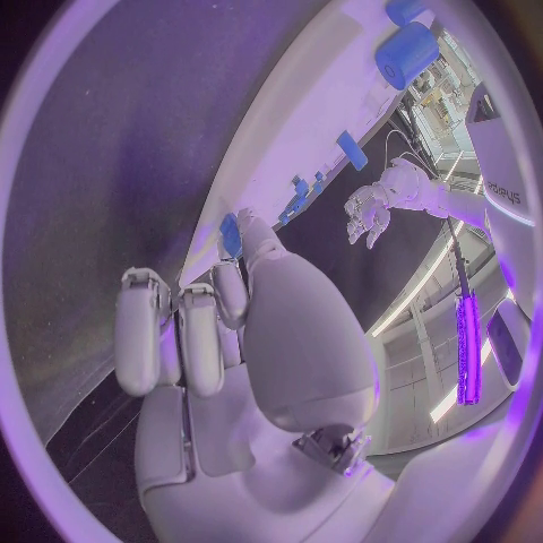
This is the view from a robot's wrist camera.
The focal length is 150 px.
<question>Which one's further back, the point at 226,111 or the point at 284,167? Reply in plain English.</question>
<answer>The point at 284,167 is further.</answer>
<question>Which has more distance from the camera: the point at 341,278 or the point at 222,186? Reply in plain English.</question>
<answer>It would be the point at 341,278.</answer>
<question>In this photo, does the point at 156,251 lie less than 200 mm from the point the shot was taken from? Return a boolean.</question>
<answer>True</answer>
<question>Pick the farther one: the point at 188,256 or the point at 175,199. Reply in plain English.</question>
<answer>I think the point at 188,256.</answer>
<question>Distance, the point at 341,278 to the point at 188,256? Reply in plain English.</question>
<answer>About 1245 mm, straight-line.</answer>
